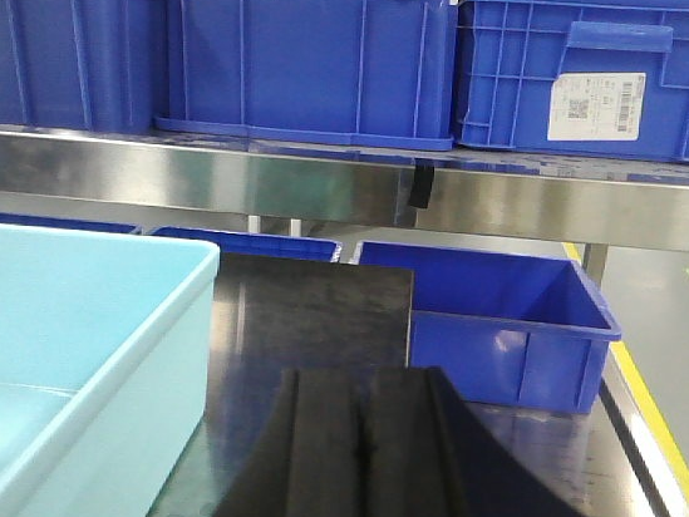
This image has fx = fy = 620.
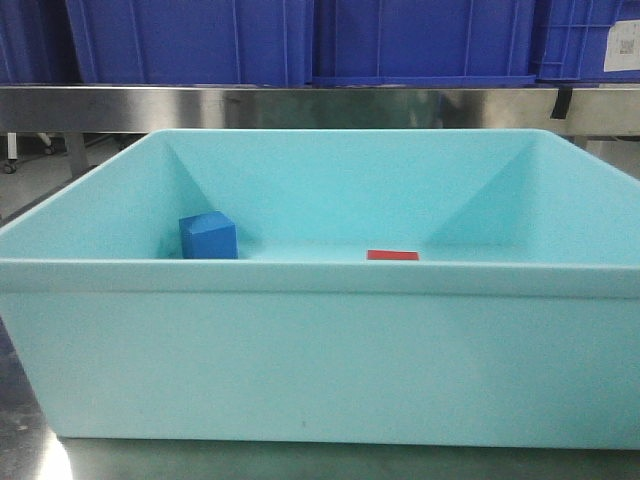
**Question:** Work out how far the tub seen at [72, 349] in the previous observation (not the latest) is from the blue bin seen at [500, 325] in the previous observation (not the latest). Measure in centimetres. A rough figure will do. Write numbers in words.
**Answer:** Eighty-one centimetres

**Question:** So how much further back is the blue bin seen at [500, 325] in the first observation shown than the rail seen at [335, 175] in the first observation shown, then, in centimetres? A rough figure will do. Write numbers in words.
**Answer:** Fifty-one centimetres

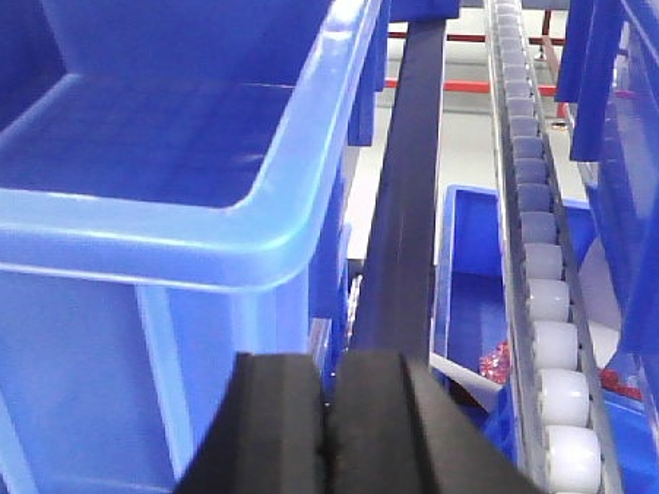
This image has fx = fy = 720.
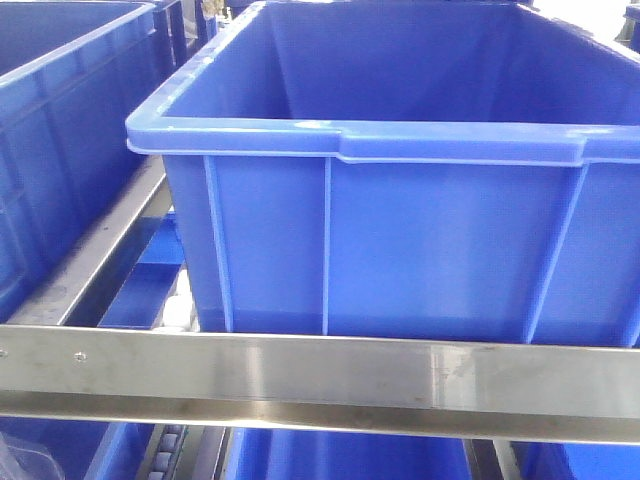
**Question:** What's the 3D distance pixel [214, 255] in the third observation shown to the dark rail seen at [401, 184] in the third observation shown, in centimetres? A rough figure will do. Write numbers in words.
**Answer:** Thirty-one centimetres

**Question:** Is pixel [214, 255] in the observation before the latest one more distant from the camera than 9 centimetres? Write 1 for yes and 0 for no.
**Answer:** 1

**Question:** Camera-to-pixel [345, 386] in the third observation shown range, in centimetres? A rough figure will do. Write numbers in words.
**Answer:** Ten centimetres

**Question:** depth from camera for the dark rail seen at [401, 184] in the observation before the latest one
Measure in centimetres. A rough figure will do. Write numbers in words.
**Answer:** Forty-eight centimetres

